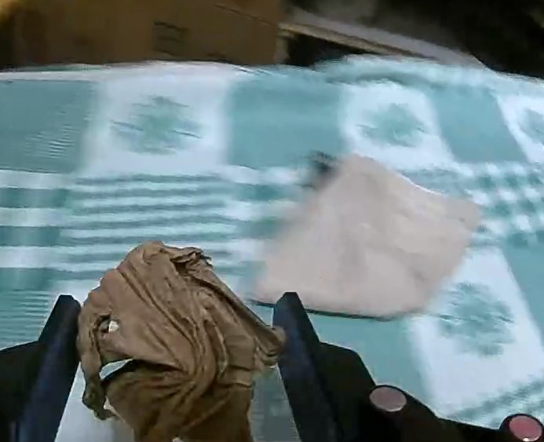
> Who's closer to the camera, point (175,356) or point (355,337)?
point (175,356)
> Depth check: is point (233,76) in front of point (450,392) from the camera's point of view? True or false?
false
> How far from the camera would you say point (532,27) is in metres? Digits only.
0.802
